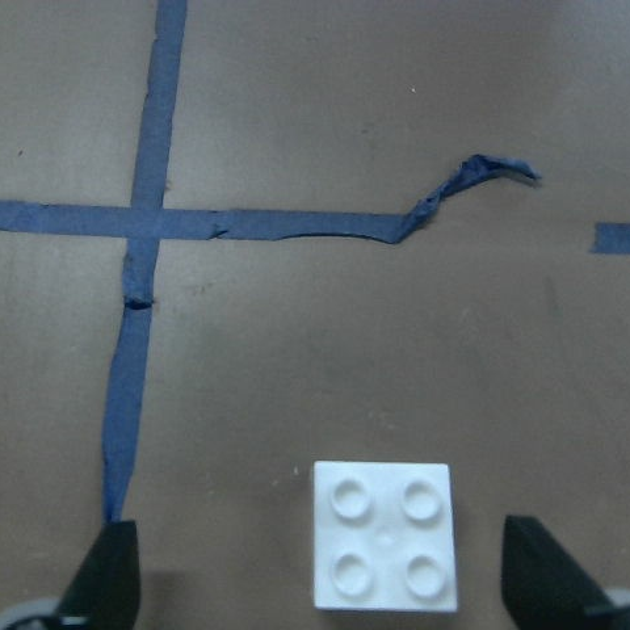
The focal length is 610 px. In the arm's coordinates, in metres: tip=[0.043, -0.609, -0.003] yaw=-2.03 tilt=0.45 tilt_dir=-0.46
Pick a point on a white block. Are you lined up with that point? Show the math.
White block: pixel (383, 554)
Spot straight below the gripper: (317, 538)
Error right in the picture: about 0.014 m
Error up in the picture: about -0.003 m
Picture right, in the arm's axes = (cos(yaw), sin(yaw)) = (cos(-2.03), sin(-2.03)) = (-0.443, -0.896)
Picture up, in the arm's axes = (-sin(yaw), cos(yaw)) = (0.896, -0.443)
Move = error right * picture right + error up * picture up = 0.014 * (-0.443, -0.896) + (-0.003) * (0.896, -0.443) = (-0.009, -0.011) m
New position = tip + move = (0.043, -0.609) + (-0.009, -0.011) = (0.034, -0.620) m
Length of the move = sqrt((-0.009)^2 + (-0.011)^2) = 0.014 m
Lined up (within 0.02 m)? 0.014 < 0.02, so yes
